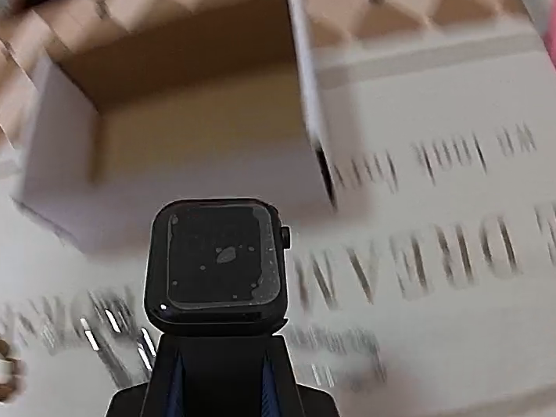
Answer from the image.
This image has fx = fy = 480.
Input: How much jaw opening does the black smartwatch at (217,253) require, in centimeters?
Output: 3.3 cm
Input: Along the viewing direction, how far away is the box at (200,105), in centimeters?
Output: 33.9 cm
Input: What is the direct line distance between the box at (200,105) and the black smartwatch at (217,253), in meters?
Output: 0.239 m
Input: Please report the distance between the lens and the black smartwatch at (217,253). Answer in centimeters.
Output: 11.9 cm
